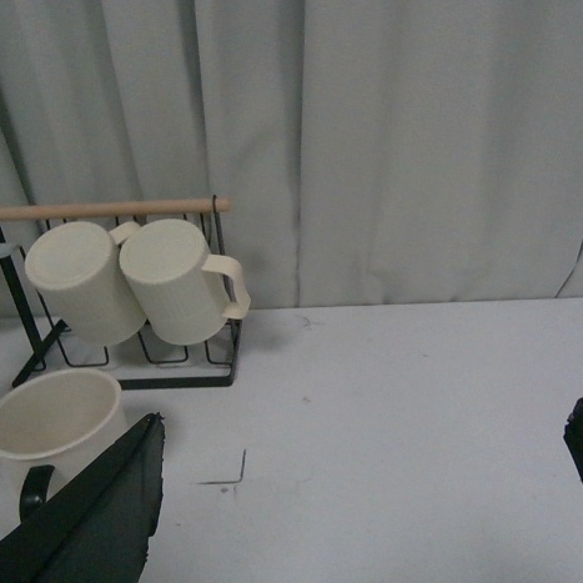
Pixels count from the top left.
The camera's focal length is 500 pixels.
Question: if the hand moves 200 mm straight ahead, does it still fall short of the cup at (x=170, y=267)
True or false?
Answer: true

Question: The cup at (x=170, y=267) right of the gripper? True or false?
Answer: false

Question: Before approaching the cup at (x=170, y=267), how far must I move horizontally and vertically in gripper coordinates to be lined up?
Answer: left by 120 mm, down by 109 mm

